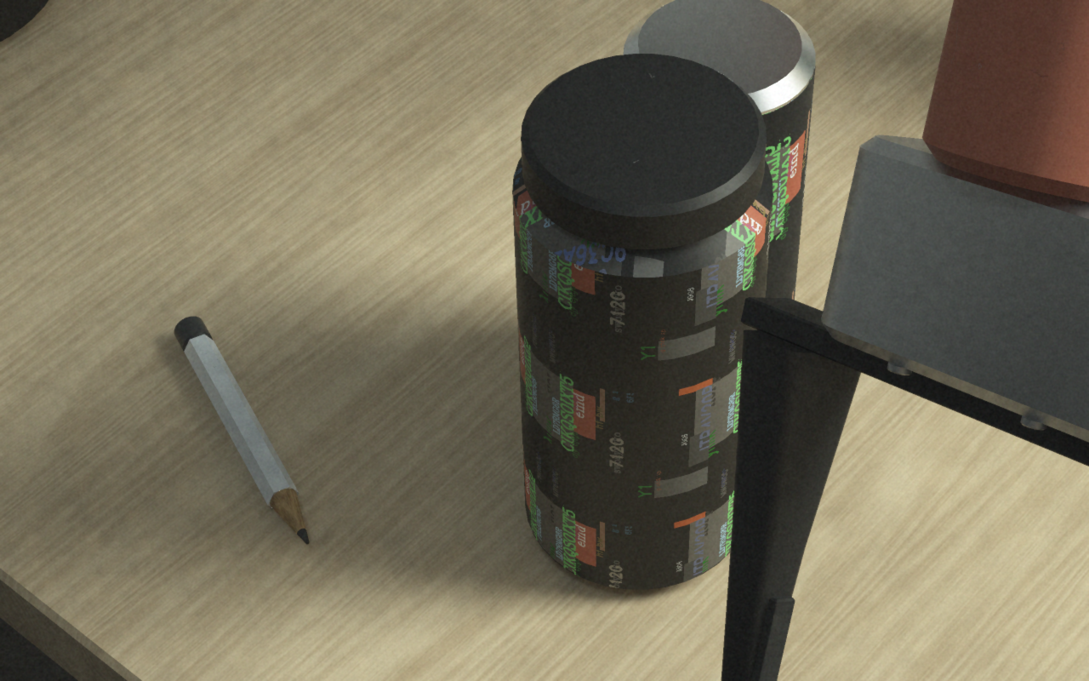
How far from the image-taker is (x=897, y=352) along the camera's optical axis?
426mm

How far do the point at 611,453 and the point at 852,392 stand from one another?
133 mm

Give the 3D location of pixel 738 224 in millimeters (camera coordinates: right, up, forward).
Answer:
(48, 29, 547)

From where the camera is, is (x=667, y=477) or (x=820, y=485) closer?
(x=820, y=485)

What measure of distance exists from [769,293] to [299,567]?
0.16 meters

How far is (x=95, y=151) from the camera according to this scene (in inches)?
30.62

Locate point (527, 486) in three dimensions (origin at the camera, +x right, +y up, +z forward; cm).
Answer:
(-0.5, -4.3, 63.8)

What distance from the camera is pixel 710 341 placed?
1.850 feet

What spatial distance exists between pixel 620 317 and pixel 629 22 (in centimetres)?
29.4

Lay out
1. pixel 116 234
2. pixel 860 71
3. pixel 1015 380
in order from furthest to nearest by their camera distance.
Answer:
pixel 860 71 → pixel 116 234 → pixel 1015 380

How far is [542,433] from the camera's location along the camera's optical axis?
0.60 meters

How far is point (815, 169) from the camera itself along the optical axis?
0.76 metres

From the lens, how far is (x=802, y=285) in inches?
28.53

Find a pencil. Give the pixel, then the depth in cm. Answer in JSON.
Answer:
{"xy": [241, 422], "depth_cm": 67.5}

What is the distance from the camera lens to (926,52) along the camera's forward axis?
2.646 feet

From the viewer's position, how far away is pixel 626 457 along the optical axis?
23.24 inches

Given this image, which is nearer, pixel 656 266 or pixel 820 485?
pixel 820 485

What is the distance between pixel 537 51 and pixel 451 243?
105mm
